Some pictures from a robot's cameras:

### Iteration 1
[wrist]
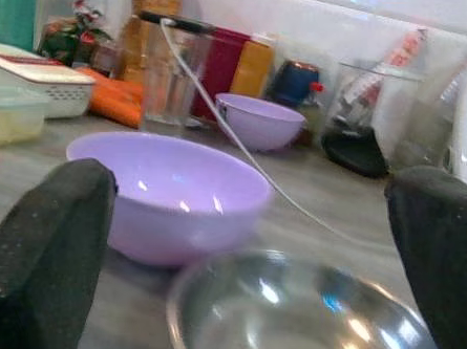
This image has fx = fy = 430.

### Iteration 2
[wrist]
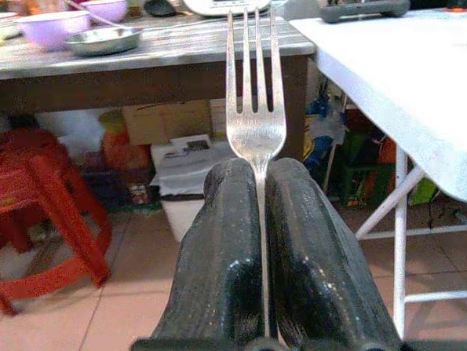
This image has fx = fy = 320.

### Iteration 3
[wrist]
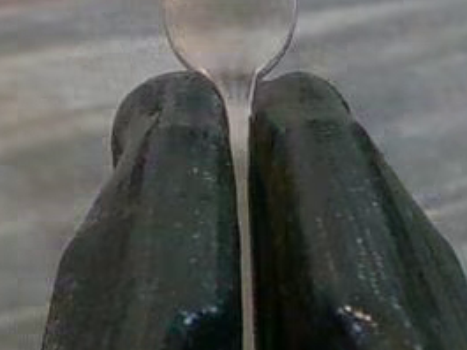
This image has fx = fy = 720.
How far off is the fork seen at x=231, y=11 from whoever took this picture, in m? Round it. 0.12
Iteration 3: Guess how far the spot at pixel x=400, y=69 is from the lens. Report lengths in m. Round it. 0.19
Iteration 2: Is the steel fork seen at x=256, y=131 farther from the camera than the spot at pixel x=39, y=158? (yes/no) No
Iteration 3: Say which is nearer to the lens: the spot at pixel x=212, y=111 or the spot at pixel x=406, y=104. spot at pixel x=212, y=111
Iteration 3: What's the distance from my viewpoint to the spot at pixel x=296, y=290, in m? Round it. 0.07
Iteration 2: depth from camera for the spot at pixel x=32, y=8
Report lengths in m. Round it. 1.05
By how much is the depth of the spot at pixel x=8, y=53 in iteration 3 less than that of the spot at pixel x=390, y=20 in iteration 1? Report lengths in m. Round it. 0.53
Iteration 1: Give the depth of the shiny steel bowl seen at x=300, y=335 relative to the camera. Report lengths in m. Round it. 0.24
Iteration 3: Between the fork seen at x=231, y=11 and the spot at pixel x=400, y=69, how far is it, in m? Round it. 0.08
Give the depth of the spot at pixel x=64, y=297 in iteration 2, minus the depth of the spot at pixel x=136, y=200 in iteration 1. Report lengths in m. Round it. 0.79
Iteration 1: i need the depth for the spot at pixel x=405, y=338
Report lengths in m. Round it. 0.23
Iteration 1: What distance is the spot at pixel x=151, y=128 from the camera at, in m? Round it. 0.55
